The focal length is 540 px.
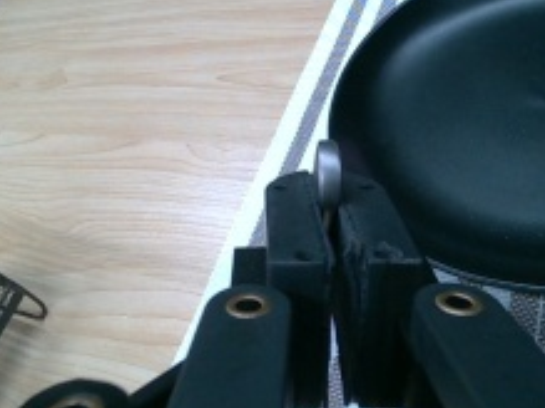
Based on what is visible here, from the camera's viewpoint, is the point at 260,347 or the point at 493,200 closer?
the point at 260,347

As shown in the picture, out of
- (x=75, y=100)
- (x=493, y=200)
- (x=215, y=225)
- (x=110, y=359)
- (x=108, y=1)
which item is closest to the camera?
(x=493, y=200)

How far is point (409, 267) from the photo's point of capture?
0.07 m

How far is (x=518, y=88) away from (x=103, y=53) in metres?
0.36

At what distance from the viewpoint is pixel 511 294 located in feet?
0.76

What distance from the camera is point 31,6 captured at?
0.61m

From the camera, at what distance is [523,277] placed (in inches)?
8.09

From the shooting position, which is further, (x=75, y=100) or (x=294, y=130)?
(x=75, y=100)

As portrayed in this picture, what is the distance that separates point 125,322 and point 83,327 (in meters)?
0.03

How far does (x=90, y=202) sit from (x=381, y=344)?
12.94 inches

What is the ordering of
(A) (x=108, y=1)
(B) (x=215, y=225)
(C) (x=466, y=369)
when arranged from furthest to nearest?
1. (A) (x=108, y=1)
2. (B) (x=215, y=225)
3. (C) (x=466, y=369)

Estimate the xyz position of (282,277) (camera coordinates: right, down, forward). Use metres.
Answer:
(0.001, 0.010, 0.077)

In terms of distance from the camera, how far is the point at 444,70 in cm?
29.8

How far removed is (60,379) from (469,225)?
0.23 m

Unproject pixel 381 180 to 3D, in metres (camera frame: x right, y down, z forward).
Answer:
(0.054, -0.012, 0.268)

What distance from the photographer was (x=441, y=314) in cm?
6.8

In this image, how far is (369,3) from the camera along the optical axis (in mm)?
373

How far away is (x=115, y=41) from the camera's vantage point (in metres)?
0.48

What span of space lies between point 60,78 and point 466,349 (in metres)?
0.50

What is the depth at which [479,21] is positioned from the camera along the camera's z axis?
0.997 ft

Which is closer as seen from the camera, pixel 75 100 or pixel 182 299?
pixel 182 299

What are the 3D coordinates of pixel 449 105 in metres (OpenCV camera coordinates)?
(0.094, -0.052, 0.285)

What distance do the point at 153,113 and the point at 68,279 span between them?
0.14 meters
